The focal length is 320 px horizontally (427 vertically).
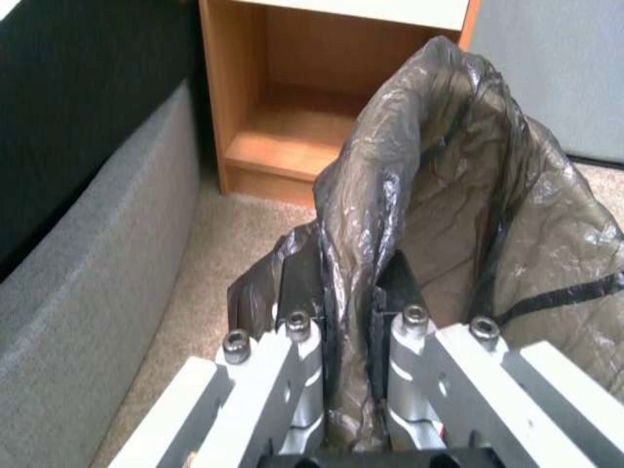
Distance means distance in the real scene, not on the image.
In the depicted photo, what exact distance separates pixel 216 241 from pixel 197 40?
0.766 ft

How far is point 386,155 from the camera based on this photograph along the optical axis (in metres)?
0.118

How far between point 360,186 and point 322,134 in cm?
52.3

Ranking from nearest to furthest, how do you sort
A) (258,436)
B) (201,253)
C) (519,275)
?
(258,436)
(519,275)
(201,253)

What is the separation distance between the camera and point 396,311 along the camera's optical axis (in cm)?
10.1

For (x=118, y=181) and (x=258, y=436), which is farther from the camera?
(x=118, y=181)

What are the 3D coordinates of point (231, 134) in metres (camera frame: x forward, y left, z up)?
(0.571, 0.143, 0.138)

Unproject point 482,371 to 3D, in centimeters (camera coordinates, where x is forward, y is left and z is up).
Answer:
(7.2, -3.9, -2.3)

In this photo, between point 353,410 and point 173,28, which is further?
point 173,28

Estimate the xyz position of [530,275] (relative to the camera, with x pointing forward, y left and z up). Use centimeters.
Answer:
(17.2, -12.0, -1.6)

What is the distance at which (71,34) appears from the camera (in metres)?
0.266

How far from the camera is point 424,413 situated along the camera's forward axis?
0.316 feet

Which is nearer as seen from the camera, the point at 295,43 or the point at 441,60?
the point at 441,60

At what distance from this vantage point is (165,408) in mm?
74

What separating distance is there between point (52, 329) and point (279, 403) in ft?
0.865

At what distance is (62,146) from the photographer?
0.885 ft

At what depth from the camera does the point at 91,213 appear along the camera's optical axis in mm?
293

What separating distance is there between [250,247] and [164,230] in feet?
0.469

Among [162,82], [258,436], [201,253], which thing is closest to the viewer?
[258,436]

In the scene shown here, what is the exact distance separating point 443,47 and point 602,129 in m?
0.751

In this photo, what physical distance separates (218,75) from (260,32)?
206mm

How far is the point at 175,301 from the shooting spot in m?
0.452

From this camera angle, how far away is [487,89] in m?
0.156
